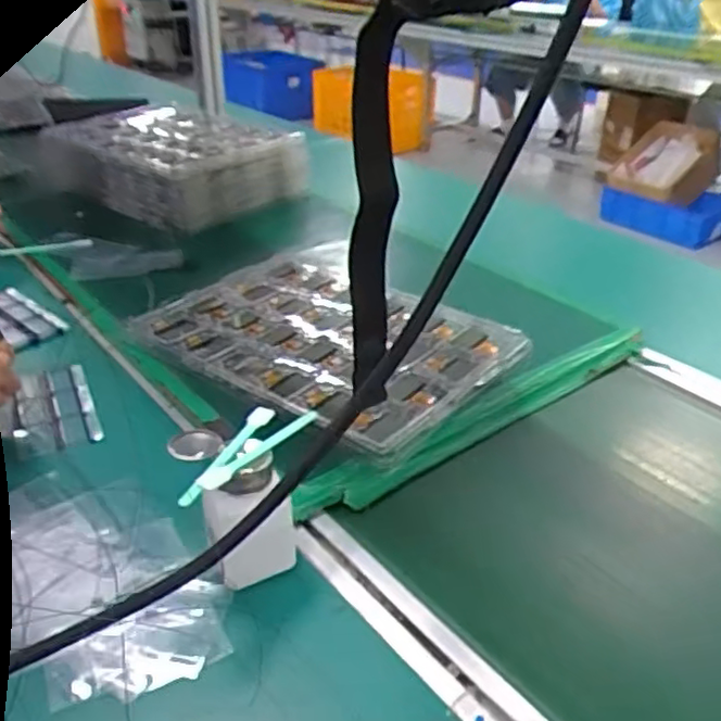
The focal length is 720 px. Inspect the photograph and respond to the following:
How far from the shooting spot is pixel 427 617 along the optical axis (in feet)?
1.63

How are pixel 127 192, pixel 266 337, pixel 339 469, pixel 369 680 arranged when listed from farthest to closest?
1. pixel 127 192
2. pixel 266 337
3. pixel 339 469
4. pixel 369 680

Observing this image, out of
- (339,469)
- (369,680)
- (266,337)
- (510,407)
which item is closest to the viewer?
(369,680)

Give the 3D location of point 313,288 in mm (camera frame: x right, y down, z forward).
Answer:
(-58, -88, 877)

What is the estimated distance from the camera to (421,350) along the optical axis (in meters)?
0.75

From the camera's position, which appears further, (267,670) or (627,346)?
(627,346)

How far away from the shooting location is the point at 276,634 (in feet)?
1.57

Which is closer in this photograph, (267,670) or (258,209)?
(267,670)

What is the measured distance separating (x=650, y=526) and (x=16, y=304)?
2.395ft

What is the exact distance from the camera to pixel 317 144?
5.232 feet

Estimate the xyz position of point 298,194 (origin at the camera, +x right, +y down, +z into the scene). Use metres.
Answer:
(-0.098, -0.259, 1.124)

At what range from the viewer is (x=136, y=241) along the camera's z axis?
1.02 meters

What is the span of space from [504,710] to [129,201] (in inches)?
35.78

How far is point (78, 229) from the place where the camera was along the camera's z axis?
1.07 m

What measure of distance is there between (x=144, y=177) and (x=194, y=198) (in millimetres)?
78

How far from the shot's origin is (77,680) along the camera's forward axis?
0.45 metres

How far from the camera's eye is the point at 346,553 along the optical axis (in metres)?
0.55

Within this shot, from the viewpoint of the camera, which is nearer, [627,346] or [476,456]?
[476,456]

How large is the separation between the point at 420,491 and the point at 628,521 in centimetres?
17.1

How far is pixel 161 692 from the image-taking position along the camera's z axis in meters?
0.45

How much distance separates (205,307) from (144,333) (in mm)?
76

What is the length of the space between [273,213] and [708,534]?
2.534ft

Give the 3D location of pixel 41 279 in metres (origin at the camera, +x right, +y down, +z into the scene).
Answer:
(-0.423, -0.107, 0.954)
